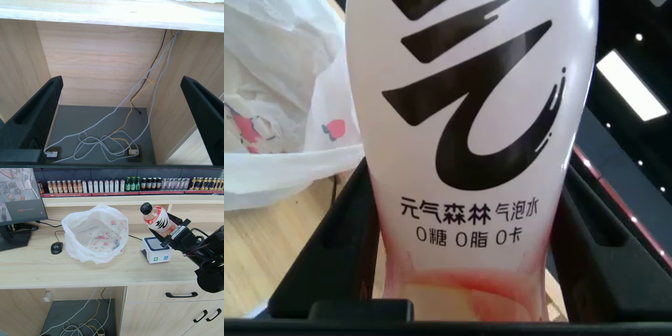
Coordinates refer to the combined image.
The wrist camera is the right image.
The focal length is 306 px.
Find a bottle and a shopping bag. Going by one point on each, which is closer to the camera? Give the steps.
Bottle: pixel (474, 140), depth ≈ 6.9 cm
Shopping bag: pixel (226, 103), depth ≈ 36.6 cm
Comparison: 6.9 < 36.6
Closer to the camera: bottle
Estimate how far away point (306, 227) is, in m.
0.34
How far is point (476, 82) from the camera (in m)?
0.06
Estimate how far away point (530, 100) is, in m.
0.07
